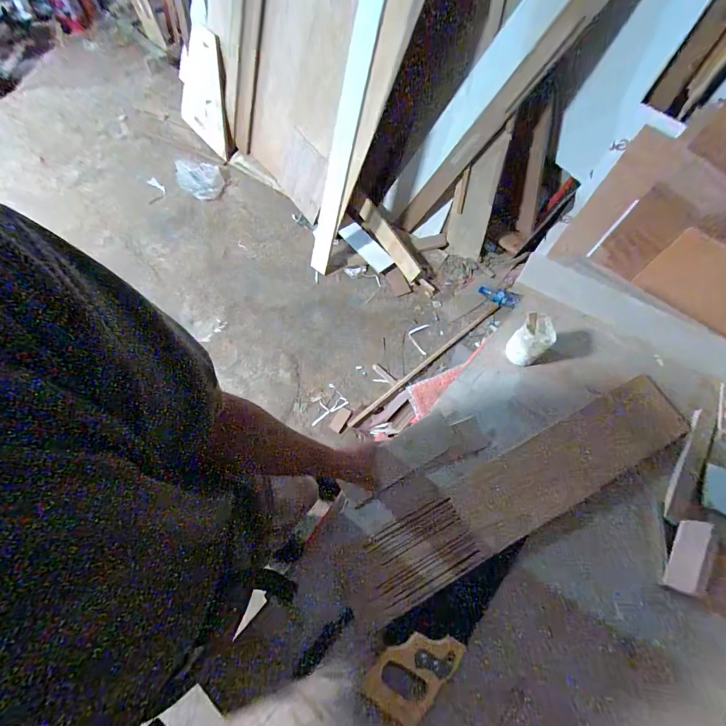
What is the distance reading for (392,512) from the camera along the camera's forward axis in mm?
652

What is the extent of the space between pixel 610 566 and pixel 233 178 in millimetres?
2454

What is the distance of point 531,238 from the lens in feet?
5.301

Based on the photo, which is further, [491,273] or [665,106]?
[491,273]

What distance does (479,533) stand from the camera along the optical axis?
24.88 inches

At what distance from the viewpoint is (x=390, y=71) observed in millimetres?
1301

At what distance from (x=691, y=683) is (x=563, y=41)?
1.607 metres

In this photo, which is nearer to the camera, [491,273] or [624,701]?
[624,701]

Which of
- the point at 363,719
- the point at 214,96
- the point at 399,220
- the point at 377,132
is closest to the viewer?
the point at 363,719

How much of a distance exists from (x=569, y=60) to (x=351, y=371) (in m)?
1.309

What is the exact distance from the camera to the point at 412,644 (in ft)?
1.835

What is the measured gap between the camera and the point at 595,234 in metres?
1.297

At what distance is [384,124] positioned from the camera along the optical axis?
1.551 meters

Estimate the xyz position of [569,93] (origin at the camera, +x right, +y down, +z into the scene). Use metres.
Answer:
(0.741, -0.967, 1.307)

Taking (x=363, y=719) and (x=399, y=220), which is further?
(x=399, y=220)

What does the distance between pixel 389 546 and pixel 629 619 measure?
15.51 inches

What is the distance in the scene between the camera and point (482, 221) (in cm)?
166.3

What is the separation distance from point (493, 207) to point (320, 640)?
1654 millimetres

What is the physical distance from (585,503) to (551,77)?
1.378m

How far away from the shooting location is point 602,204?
1.254 m

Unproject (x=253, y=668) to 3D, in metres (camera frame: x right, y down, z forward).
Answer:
(-0.161, 0.448, 0.533)

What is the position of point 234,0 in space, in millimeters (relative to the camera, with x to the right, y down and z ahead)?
(-703, -1989, 1997)

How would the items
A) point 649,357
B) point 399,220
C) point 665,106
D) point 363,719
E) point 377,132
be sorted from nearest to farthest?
point 363,719 → point 649,357 → point 665,106 → point 377,132 → point 399,220
